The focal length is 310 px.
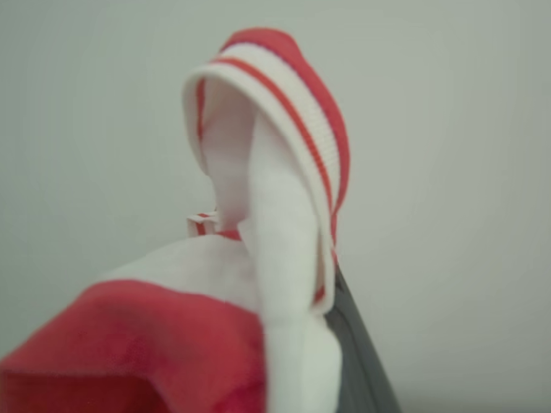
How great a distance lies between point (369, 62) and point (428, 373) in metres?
0.457

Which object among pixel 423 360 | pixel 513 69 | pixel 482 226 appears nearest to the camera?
pixel 513 69

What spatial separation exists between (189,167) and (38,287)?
0.926ft

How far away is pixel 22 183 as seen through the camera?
1.299 ft

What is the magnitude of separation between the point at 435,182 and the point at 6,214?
547 mm

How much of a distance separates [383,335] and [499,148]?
0.975 ft

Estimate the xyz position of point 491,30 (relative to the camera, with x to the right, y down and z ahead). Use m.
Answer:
(0.235, -0.193, 0.314)

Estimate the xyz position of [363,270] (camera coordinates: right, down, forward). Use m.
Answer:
(0.119, 0.087, 0.400)

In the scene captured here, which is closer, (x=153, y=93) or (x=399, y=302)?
(x=153, y=93)

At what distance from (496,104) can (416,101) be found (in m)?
0.097

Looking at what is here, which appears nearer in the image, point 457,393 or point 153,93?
point 153,93

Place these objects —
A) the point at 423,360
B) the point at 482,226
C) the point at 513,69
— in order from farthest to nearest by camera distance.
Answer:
the point at 423,360
the point at 482,226
the point at 513,69

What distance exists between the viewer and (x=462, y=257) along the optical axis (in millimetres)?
386

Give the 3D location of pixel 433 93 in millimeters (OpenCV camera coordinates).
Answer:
(180, -129, 336)

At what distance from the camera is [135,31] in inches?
13.52

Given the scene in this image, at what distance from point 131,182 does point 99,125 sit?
72 mm

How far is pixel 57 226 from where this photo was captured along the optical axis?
1.340ft

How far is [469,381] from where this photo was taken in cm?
44.1

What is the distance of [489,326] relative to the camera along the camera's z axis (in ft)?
1.353

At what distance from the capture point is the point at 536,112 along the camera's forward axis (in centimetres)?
33.1

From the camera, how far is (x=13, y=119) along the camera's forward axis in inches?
14.79

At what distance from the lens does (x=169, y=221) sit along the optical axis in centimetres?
39.8

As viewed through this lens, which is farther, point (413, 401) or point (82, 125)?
point (413, 401)
